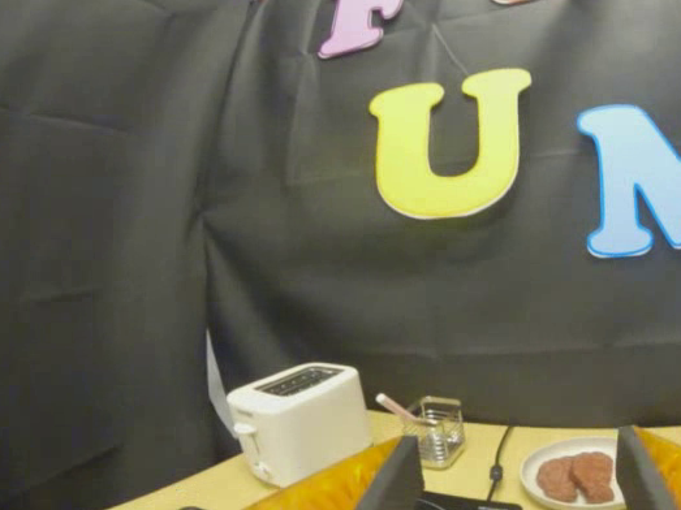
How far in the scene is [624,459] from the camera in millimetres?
102

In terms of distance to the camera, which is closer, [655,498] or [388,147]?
[655,498]

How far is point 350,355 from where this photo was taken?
0.883 m

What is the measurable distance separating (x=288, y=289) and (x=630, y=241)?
738 millimetres

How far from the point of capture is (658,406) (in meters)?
0.516

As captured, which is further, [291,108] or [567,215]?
[291,108]

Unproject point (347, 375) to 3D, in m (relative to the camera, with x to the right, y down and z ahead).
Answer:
(0.000, 0.225, 0.677)

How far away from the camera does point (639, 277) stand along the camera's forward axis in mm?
549

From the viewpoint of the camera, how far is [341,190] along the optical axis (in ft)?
2.940

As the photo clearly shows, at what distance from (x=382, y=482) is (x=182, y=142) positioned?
1148 mm

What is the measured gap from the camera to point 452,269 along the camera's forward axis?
74.9cm

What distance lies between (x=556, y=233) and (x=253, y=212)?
0.728 metres

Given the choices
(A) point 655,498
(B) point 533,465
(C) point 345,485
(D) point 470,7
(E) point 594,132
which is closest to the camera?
(A) point 655,498

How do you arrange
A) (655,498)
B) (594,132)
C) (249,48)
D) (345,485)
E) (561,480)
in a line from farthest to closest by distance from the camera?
(249,48) > (594,132) > (561,480) > (345,485) > (655,498)

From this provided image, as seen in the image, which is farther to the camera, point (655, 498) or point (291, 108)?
point (291, 108)

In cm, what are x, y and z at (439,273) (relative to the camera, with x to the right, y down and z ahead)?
(18.5, 4.1, 76.4)

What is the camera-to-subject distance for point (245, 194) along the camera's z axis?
3.521 ft

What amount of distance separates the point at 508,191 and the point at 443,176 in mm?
137

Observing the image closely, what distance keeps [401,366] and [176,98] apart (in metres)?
1.001

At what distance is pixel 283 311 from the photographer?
0.990 meters

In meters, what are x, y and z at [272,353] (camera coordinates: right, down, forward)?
(-0.185, 0.271, 1.025)

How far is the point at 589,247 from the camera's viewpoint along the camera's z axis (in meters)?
0.604

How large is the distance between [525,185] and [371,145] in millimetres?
346
